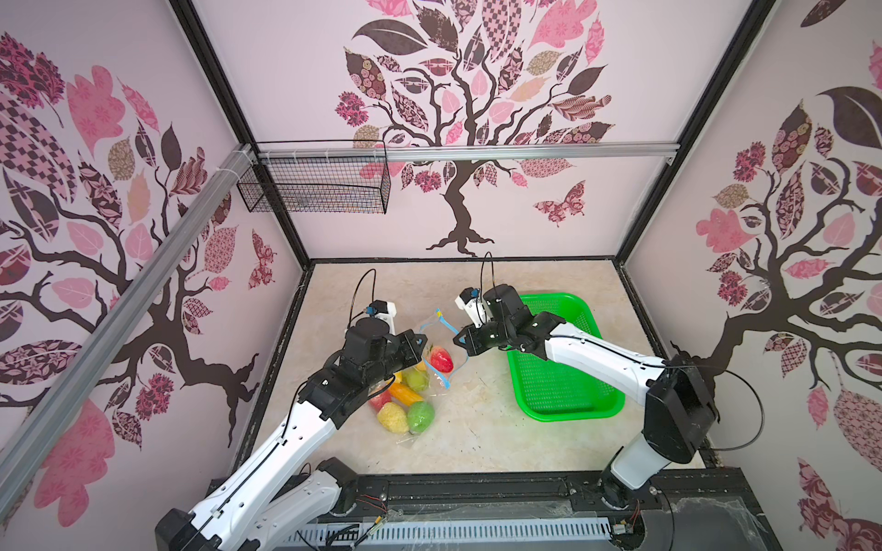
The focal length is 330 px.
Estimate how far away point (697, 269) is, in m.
0.880
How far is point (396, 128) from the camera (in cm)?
91.0
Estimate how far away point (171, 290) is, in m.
0.682
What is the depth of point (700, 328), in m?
0.829
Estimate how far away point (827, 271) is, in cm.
59.5
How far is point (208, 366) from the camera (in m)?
0.791
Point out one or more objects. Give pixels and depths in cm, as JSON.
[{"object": "black base rail", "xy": [688, 509], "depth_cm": 74.1}]
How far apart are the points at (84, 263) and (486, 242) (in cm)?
101.4
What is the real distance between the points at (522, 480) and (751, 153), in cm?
90.7
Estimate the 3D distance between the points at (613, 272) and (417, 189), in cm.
75.7
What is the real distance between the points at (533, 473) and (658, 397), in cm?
46.7
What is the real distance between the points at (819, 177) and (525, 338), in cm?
60.7
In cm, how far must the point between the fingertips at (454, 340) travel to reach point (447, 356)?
4.6
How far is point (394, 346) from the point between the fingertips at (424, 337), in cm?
11.6
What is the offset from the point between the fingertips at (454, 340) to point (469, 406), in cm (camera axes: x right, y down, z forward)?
4.1, 18.8, 7.2
